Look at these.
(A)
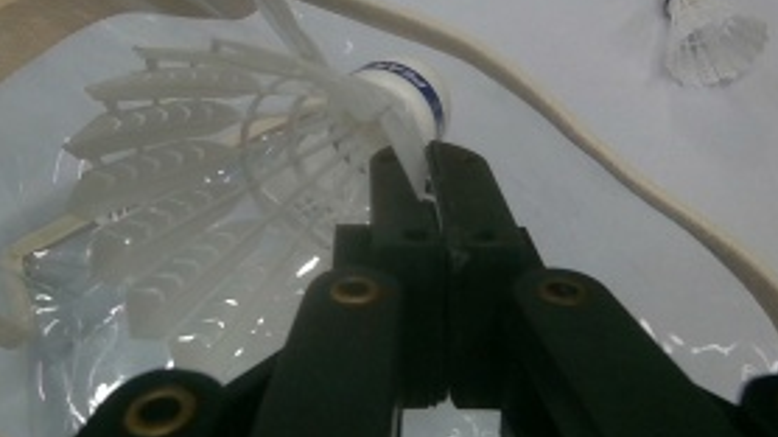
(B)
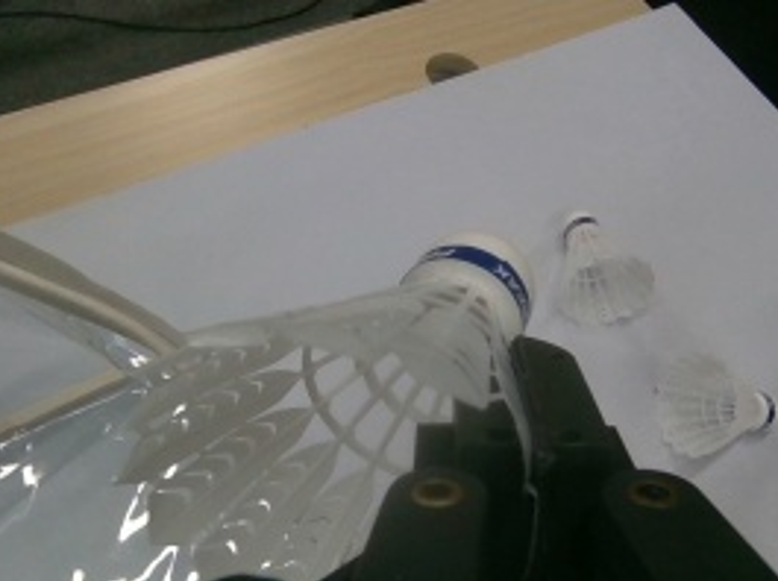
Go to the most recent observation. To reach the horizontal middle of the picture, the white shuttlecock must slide left.
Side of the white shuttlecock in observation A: right.
